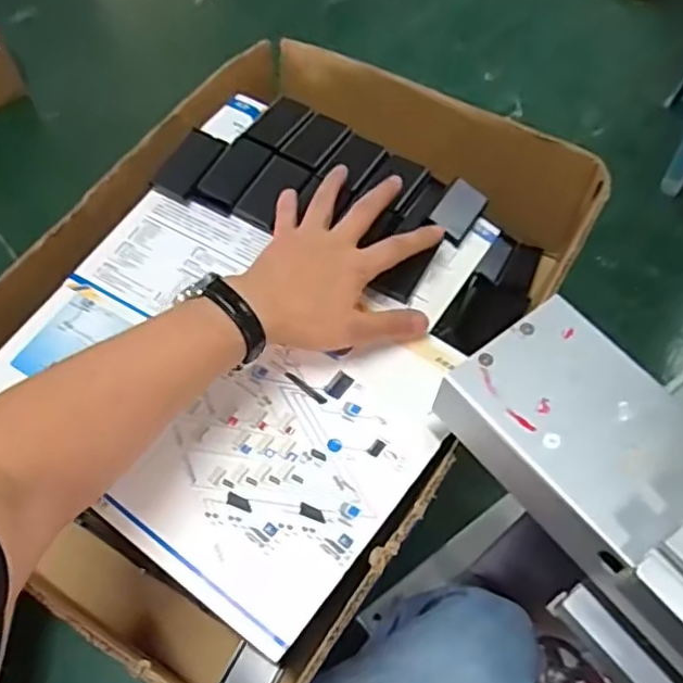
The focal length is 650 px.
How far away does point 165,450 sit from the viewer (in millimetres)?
497

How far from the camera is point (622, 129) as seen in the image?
1.825 metres

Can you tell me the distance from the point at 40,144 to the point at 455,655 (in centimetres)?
178.8

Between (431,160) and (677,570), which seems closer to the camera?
(677,570)

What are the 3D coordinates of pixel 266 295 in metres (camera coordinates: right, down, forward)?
(-0.057, -0.032, 0.493)

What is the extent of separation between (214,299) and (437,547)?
2.613ft

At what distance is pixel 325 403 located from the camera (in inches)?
20.91

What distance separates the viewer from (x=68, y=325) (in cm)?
55.9

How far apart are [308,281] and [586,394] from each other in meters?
0.218

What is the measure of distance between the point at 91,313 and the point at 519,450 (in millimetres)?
379

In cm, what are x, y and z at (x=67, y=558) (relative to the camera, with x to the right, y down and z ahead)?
(-23.2, 18.4, 52.3)

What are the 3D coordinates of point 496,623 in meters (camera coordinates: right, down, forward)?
(0.130, 0.238, 0.537)

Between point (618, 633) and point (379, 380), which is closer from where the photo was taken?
point (618, 633)

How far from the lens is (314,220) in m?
0.568

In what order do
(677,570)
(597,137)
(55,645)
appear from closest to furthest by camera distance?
(677,570) < (55,645) < (597,137)

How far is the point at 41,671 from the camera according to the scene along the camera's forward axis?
1017 millimetres

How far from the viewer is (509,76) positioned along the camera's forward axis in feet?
6.231

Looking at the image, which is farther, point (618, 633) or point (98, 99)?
point (98, 99)

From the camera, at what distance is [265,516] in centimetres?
47.6

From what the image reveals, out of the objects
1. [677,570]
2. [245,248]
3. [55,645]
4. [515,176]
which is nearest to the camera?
[677,570]

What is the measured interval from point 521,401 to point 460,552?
725mm

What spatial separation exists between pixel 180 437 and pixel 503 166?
1.390 ft

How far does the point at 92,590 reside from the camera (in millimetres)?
524
